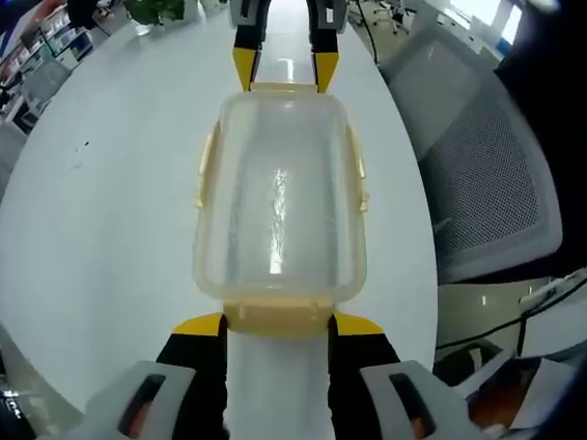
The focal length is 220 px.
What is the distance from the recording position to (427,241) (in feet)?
0.78

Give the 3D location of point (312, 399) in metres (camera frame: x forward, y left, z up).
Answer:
(0.174, -0.022, -0.190)

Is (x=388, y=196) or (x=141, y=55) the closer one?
(x=388, y=196)

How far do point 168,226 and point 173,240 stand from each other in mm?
20

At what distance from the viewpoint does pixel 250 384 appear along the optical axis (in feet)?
0.58

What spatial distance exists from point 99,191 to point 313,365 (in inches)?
14.93

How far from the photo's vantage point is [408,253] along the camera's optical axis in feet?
0.76

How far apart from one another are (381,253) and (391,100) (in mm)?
274

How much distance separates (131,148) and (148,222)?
145 millimetres

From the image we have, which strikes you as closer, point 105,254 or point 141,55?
point 105,254

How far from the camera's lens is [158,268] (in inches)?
8.36

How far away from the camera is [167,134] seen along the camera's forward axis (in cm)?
27.5

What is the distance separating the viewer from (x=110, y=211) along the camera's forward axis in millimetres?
231

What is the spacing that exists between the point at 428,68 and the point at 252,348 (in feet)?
1.63

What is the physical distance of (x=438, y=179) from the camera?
0.913 feet

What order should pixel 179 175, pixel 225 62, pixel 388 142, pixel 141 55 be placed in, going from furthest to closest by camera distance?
pixel 141 55, pixel 225 62, pixel 388 142, pixel 179 175

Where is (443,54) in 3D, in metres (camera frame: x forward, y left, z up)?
(0.228, -0.263, 0.282)

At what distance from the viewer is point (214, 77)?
32.3 centimetres

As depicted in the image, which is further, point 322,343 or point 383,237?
point 383,237

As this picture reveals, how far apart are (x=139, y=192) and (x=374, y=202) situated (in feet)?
1.00

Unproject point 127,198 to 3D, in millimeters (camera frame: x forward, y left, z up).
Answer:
(238, 228, 28)

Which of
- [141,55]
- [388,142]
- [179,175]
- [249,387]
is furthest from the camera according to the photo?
[141,55]

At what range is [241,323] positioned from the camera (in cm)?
10.7
